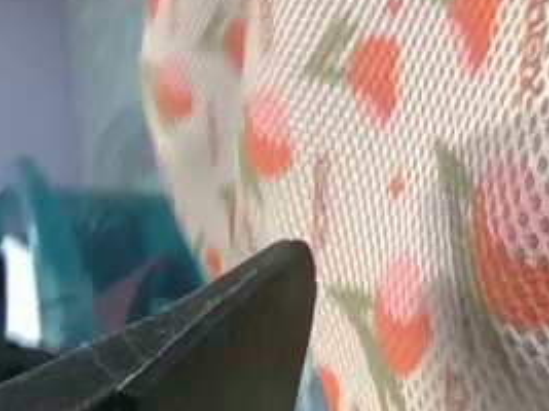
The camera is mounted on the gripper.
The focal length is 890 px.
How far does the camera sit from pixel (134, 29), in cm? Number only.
62.6
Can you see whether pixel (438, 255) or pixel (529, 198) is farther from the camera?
pixel (438, 255)
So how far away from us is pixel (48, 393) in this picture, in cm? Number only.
9.3
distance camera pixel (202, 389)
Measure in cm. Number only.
10.7
